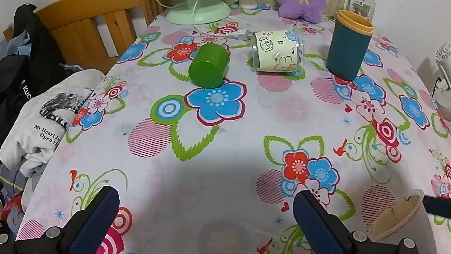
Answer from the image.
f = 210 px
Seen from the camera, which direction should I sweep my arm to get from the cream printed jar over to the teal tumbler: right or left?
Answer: right
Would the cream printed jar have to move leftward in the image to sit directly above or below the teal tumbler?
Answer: no
